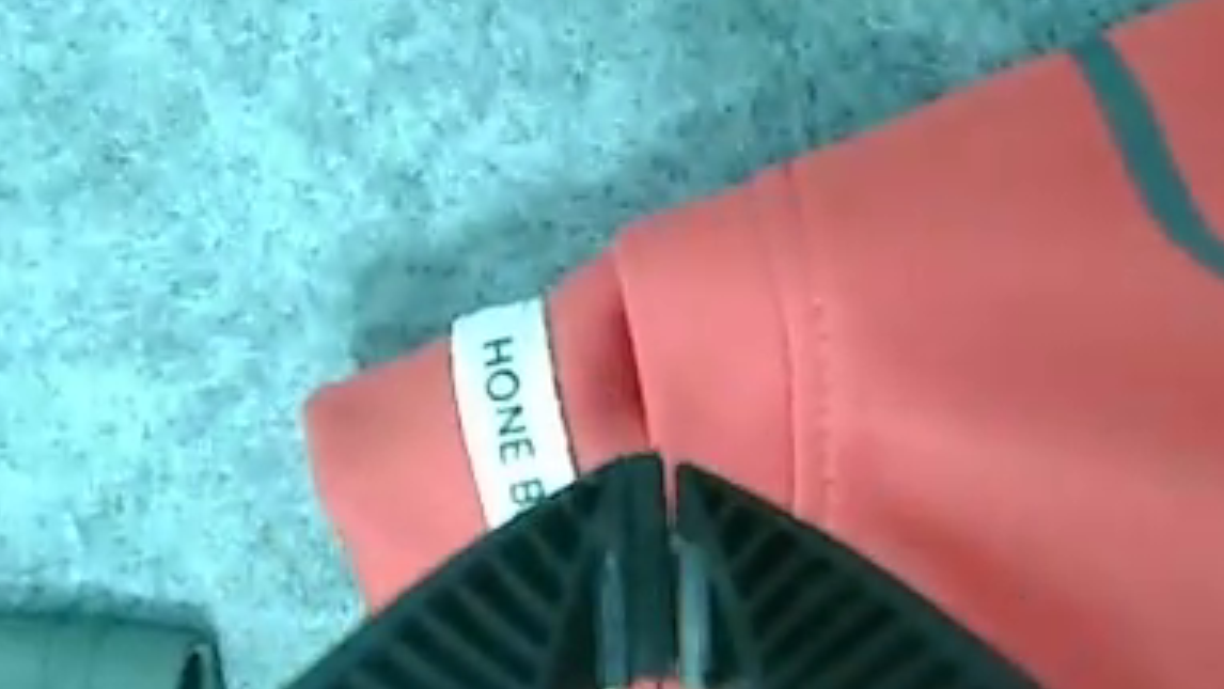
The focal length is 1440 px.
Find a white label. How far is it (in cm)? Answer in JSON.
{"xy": [511, 415], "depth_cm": 15.0}
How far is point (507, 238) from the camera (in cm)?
16.7
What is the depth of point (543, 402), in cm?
15.0
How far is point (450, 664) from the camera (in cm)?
10.1
